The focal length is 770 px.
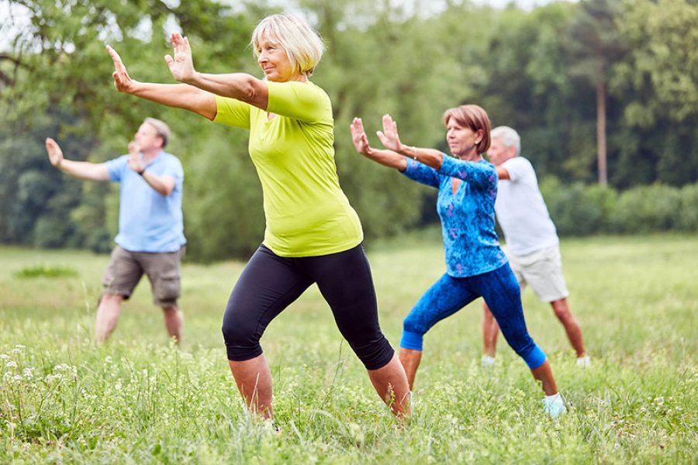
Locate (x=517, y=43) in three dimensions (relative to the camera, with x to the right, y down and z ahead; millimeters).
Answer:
(12976, -14527, 59375)

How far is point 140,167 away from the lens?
5934 mm

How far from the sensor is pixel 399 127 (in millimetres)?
31406

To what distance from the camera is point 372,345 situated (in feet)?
13.3

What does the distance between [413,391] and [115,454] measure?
2.53 meters

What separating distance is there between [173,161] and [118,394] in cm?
336

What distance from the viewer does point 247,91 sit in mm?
3275

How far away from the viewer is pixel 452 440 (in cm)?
355

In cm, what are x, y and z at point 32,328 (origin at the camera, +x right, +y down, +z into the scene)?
(-267, 81, 651)

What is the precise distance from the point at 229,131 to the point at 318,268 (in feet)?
42.4

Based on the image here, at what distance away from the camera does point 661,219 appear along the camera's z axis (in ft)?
131

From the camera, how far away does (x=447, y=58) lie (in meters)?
32.7

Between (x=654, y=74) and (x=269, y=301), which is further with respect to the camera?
(x=654, y=74)

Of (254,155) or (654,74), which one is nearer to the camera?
(254,155)

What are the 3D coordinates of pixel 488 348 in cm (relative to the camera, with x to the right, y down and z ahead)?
(127, 106, 702)

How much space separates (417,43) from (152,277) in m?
26.3

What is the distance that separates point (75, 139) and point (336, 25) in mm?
32842

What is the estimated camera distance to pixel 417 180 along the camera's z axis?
5008 mm

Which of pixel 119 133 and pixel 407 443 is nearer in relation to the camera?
pixel 407 443

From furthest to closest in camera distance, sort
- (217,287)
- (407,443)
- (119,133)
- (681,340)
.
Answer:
(217,287)
(119,133)
(681,340)
(407,443)

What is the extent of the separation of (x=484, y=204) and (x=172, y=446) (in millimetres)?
2530

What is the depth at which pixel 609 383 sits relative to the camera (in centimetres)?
533

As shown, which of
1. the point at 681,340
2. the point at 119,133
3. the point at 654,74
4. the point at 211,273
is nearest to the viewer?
the point at 681,340
